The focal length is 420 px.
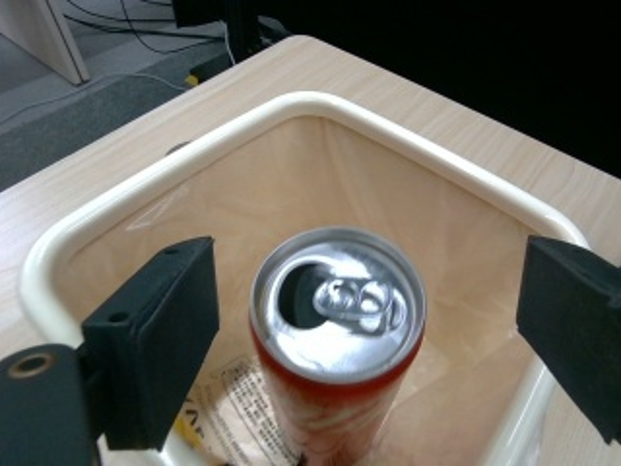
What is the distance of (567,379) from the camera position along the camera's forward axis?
7.9 centimetres

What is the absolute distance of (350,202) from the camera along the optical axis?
24.0 centimetres

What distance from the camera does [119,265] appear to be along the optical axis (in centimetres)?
17.1

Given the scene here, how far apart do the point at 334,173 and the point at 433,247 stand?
0.219 feet

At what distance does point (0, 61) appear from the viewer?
5.386 ft

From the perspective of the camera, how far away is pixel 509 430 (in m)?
0.12

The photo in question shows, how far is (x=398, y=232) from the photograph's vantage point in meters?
0.23

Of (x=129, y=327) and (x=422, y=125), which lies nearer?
(x=129, y=327)

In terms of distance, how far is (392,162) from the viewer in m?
0.20

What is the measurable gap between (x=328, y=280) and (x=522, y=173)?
33.0 cm

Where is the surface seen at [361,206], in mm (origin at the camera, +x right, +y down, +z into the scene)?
(29, -15, 237)

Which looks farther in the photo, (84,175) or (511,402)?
(84,175)

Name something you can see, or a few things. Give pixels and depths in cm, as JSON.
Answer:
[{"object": "red can", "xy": [340, 331], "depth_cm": 12.4}]

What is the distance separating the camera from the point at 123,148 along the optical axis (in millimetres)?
401

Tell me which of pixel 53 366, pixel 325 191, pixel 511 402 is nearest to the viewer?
pixel 53 366

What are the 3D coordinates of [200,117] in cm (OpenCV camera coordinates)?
(-11.0, -11.6, 43.2)

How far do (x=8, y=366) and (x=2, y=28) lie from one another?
214.7 centimetres

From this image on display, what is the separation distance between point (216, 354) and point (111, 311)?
20.5 centimetres
